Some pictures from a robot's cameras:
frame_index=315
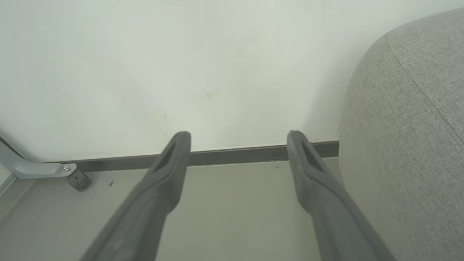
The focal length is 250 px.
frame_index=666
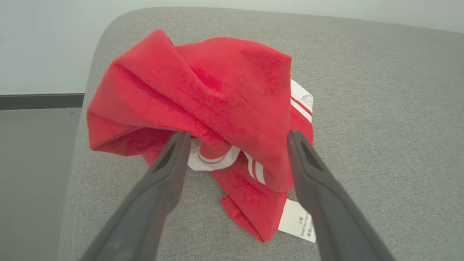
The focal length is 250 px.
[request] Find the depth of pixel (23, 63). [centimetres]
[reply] The camera is 57.0 centimeters from pixel (23, 63).
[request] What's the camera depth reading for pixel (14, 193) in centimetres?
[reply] Maybe 49.9 centimeters.
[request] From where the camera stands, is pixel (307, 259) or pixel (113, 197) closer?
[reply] Pixel (307, 259) is nearer.
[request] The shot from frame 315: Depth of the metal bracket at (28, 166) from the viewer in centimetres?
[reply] Depth: 69.6 centimeters.
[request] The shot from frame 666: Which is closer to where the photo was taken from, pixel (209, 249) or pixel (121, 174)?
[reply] Looks like pixel (209, 249).
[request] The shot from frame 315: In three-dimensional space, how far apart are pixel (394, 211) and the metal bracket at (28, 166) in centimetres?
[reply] Somewhere around 86.2 centimeters.
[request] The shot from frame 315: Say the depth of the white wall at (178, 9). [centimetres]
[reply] 38.2 centimeters or so.
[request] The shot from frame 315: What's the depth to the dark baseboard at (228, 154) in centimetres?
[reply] It's 59.0 centimeters away.
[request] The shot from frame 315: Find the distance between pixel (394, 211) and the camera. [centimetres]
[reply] It's about 19.0 centimeters away.
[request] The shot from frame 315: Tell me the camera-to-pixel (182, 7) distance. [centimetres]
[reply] Looks like 37.9 centimeters.
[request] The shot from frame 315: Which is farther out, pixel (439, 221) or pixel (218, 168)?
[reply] Pixel (218, 168), it's more distant.
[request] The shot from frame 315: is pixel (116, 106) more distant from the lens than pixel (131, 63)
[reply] Yes.
